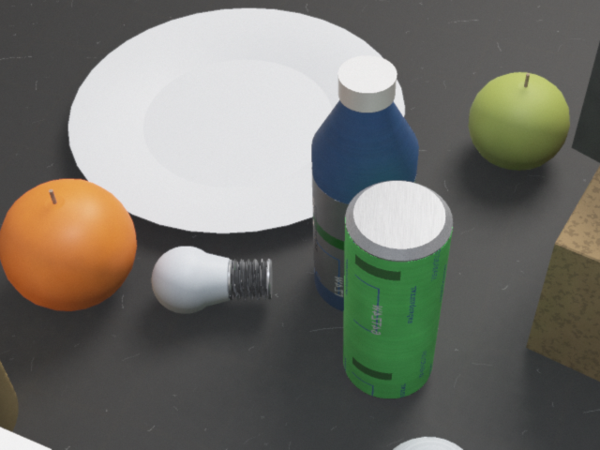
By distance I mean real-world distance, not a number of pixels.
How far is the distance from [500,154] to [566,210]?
60mm

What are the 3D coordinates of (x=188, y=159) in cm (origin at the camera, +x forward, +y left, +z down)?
(66.6, 8.0, -4.7)

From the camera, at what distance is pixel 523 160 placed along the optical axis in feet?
2.04

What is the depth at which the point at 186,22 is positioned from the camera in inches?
29.83

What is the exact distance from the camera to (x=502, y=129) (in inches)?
24.17

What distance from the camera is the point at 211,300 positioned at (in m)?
0.56

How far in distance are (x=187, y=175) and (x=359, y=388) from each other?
21.2cm

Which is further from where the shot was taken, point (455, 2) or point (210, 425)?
point (455, 2)

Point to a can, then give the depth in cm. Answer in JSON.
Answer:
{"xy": [394, 286], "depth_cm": 45.0}

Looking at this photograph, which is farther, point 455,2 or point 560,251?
point 455,2

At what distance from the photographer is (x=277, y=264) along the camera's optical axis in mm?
604

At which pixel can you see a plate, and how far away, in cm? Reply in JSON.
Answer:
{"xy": [214, 117], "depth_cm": 69.5}

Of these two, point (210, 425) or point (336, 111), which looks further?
point (210, 425)

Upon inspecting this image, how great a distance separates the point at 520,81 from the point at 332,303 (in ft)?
0.66

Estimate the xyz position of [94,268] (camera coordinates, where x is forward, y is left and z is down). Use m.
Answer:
(0.539, 0.120, 0.025)

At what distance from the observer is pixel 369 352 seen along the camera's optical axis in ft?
1.64

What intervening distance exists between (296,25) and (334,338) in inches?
11.85

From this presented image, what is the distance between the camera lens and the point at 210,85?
72.0 centimetres

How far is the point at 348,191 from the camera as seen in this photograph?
0.49 metres

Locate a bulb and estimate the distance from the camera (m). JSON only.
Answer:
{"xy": [207, 279], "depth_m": 0.555}
